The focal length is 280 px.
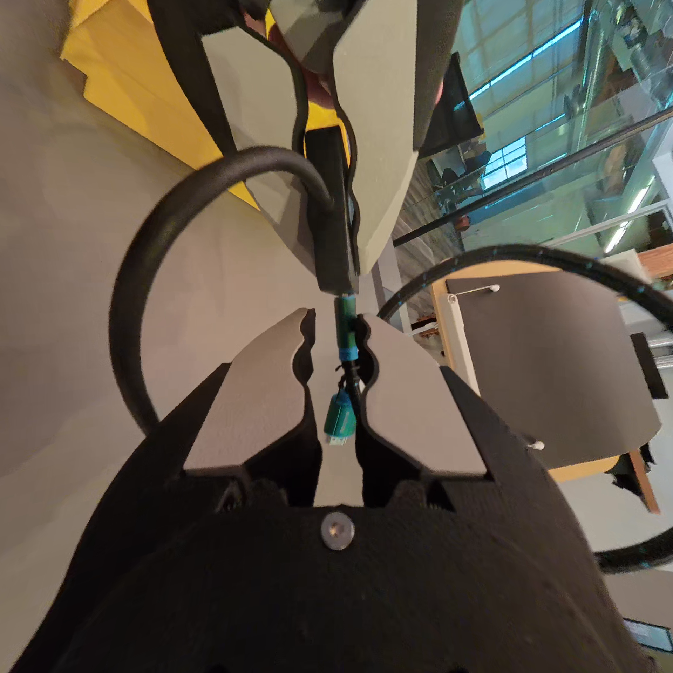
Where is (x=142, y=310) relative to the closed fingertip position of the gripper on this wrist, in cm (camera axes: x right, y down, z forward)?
(-4.5, 0.4, -7.9)

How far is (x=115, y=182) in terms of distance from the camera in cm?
24.6

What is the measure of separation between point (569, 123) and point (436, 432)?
20.987 ft

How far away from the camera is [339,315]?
12.7 cm

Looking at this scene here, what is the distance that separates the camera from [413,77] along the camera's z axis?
90 millimetres

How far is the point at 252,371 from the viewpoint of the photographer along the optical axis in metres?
0.089

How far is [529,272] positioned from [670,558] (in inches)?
17.72

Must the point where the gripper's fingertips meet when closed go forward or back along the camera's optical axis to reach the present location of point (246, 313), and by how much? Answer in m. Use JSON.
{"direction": "forward", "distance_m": 0.182}

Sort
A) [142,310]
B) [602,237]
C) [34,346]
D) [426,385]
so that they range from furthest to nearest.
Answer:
1. [602,237]
2. [34,346]
3. [426,385]
4. [142,310]

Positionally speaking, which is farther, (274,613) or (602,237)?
(602,237)

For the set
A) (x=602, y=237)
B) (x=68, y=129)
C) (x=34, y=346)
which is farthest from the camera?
(x=602, y=237)

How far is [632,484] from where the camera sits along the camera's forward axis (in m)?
1.315

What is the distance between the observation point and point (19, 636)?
0.489 feet

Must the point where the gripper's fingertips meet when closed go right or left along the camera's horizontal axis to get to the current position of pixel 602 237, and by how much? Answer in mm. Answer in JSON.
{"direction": "right", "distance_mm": 4628}

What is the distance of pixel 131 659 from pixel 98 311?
0.791 feet

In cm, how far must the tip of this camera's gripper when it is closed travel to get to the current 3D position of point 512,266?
43.3

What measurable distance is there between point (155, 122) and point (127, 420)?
26.7cm

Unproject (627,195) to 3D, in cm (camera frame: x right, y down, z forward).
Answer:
(409.0, -198.0, 396.2)

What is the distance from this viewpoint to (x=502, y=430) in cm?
7.2

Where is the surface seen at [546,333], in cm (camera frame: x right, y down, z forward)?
(32.5, -0.5, 43.7)

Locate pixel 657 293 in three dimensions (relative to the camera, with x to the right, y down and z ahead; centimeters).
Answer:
(9.4, -1.2, 8.3)

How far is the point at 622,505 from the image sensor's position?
10.836 ft

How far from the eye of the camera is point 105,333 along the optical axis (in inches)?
8.38

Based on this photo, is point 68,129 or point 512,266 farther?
point 512,266

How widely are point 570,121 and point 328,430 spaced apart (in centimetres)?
642.2

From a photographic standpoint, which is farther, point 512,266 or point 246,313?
point 512,266

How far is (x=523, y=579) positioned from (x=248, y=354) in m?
0.085
